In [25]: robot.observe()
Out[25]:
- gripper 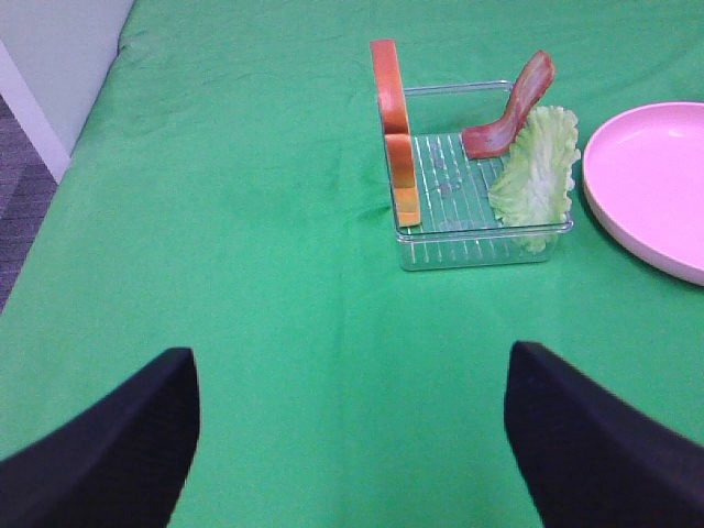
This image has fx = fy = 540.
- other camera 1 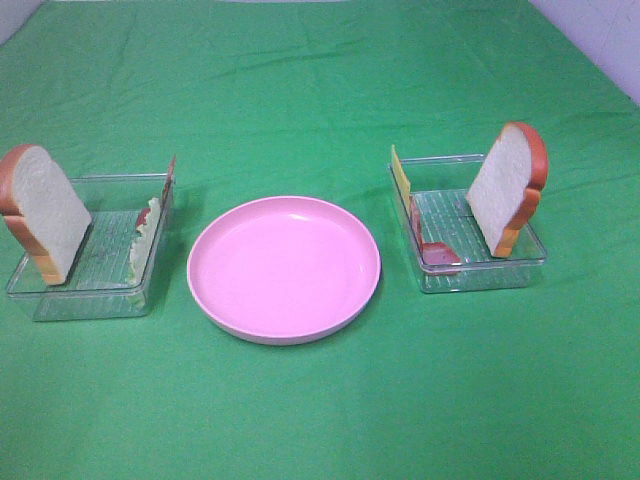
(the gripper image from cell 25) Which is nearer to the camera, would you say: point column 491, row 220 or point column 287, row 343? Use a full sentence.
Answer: Between point column 287, row 343 and point column 491, row 220, the nearer to the camera turns out to be point column 287, row 343.
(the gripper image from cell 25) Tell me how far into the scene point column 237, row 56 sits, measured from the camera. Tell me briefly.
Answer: The depth of point column 237, row 56 is 67.0 cm.
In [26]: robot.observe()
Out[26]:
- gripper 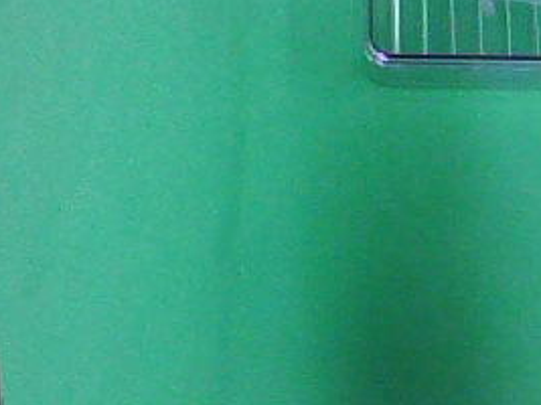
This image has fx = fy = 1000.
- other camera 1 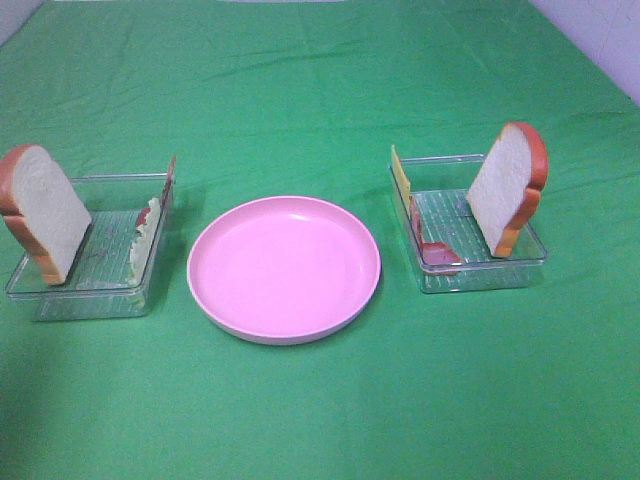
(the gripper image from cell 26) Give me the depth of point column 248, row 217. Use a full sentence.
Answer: From where the picture was taken, point column 248, row 217 is about 38.4 cm away.
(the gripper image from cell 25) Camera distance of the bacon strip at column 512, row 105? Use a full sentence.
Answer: Relative to the camera, the bacon strip at column 512, row 105 sits at a depth of 51.4 cm.
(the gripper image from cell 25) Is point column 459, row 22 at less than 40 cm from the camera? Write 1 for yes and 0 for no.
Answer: 0
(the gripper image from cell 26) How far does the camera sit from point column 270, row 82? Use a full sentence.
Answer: Point column 270, row 82 has a depth from the camera of 39.2 cm.
